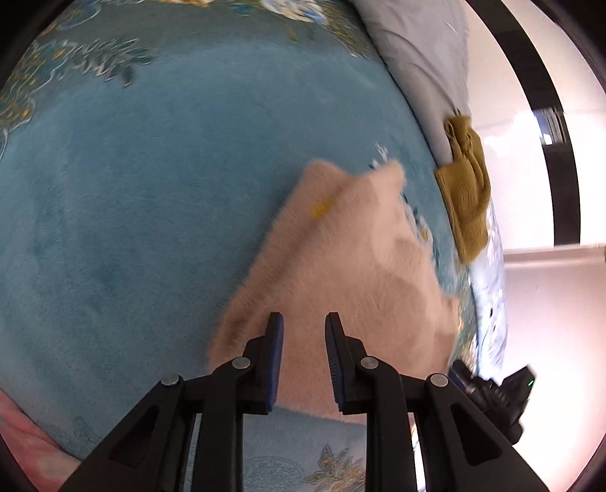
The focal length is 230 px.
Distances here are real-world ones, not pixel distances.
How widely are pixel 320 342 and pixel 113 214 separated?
0.168 m

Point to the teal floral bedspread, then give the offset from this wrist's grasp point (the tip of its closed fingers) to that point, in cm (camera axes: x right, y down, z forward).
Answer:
[133,212], offset (-10.5, -6.5, -1.5)

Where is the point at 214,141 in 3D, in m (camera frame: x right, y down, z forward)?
(-0.066, -0.090, 0.151)

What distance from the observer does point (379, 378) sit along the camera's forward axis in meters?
0.068

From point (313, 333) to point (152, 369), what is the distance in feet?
0.380

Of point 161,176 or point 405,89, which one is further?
point 405,89

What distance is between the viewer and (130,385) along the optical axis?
103 millimetres

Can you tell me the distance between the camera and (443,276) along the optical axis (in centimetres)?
40.3

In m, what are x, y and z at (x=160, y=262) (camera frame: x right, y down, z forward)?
(-0.088, 0.001, 0.126)

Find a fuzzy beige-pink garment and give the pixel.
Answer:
(341, 257)

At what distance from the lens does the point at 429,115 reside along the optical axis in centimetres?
38.3

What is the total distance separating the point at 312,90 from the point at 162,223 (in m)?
0.222

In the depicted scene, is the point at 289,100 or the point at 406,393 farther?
the point at 289,100

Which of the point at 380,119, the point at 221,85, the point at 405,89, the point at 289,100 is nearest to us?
the point at 221,85

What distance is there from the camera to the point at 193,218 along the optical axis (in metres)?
0.141

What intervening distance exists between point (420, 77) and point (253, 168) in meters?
0.488

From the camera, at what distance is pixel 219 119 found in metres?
0.153

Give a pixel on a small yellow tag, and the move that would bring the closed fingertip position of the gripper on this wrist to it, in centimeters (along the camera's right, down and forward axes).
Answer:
(321, 209), offset (1.7, -7.7, 5.9)

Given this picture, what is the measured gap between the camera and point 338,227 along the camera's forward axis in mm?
182

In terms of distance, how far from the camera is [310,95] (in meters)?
0.216
